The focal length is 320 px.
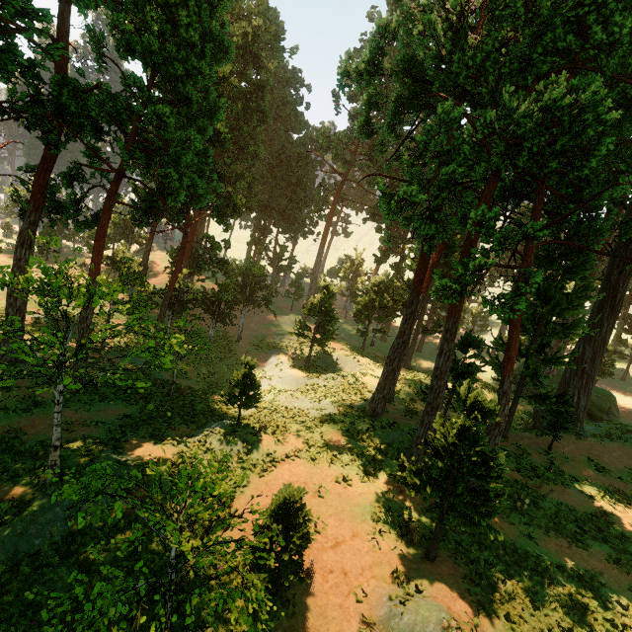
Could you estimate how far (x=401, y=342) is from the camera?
17.9 m

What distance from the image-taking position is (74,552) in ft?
29.8

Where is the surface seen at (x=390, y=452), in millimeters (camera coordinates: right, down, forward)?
(3845, 7053, 16297)

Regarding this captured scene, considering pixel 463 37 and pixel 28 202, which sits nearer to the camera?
pixel 463 37

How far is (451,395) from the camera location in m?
18.1

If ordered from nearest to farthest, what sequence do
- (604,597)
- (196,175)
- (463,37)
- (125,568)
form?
(125,568), (604,597), (463,37), (196,175)

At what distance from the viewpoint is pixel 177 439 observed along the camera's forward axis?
14.9m

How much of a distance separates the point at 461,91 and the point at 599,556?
67.1ft

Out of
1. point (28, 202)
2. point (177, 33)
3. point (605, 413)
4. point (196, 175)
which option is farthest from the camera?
point (605, 413)

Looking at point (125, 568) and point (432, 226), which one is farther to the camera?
point (432, 226)

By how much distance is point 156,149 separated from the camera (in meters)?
16.1

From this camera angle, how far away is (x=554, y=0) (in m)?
14.2

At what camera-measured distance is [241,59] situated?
29516 mm

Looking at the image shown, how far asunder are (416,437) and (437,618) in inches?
298

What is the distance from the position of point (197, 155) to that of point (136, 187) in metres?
10.3

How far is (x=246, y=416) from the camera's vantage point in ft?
60.9

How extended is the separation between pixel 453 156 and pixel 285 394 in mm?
19006

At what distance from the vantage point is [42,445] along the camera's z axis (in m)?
12.3

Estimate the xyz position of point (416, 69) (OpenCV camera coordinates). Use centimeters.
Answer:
(469, -1154, 1480)

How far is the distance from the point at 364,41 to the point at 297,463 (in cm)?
4536

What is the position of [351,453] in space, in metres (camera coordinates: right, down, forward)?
(1.73, 6.81, 15.63)

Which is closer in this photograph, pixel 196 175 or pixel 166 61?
pixel 166 61

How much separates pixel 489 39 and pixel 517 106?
3.88 m
